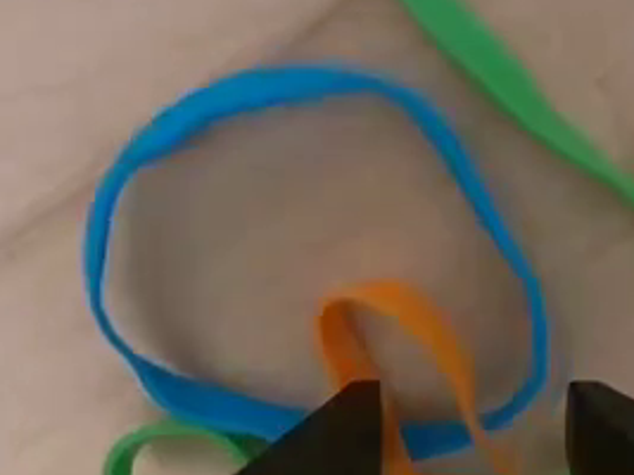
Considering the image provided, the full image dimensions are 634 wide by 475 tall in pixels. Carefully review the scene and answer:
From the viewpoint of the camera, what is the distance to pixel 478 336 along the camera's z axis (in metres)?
0.107

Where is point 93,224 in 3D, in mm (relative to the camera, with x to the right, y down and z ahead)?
(-29, -2, 106)

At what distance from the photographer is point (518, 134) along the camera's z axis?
3.90 inches

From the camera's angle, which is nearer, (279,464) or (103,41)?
(279,464)

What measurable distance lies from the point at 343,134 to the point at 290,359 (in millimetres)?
33

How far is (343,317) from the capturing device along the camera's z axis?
4.26 inches

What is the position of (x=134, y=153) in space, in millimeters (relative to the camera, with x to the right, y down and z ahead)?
(-23, -11, 104)

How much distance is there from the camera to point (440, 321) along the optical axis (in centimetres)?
10.7

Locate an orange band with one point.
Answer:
(411, 364)

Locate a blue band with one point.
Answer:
(153, 217)

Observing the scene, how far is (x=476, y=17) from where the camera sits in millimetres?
96

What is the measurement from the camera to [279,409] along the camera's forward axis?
0.368ft

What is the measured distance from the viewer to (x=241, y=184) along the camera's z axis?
105mm

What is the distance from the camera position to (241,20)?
3.93 inches

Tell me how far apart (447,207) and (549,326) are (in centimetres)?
2.3

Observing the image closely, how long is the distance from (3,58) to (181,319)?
0.134 feet

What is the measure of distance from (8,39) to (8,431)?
5.7 cm

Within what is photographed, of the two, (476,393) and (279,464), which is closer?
(279,464)
